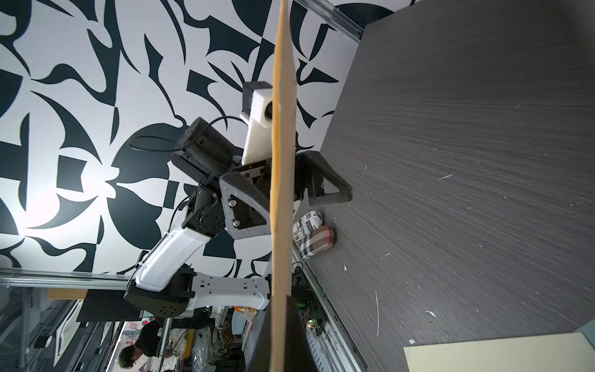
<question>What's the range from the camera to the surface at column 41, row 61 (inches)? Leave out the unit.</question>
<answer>19.8</answer>
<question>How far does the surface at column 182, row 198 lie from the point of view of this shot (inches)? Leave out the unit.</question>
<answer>28.3</answer>
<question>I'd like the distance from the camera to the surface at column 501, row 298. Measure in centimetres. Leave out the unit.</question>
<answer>27.1</answer>
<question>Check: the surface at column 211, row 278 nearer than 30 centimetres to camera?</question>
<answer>No.</answer>
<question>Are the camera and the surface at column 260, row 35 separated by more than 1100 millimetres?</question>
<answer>No.</answer>
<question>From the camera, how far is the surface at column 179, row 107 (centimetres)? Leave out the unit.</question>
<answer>62.7</answer>
